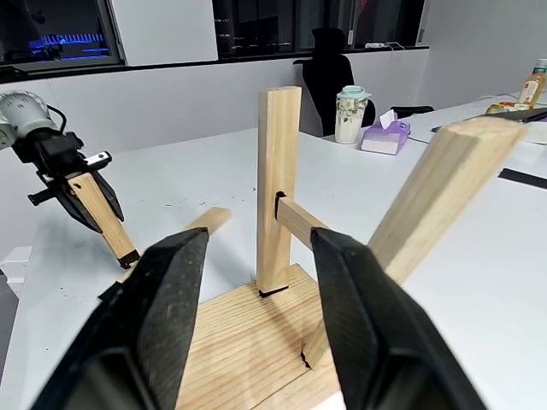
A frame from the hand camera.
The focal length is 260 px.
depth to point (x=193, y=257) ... 8.7 cm
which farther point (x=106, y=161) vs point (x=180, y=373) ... point (x=106, y=161)
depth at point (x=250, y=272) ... 34.6 cm
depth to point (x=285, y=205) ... 23.5 cm
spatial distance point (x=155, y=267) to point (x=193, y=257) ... 2.0 cm
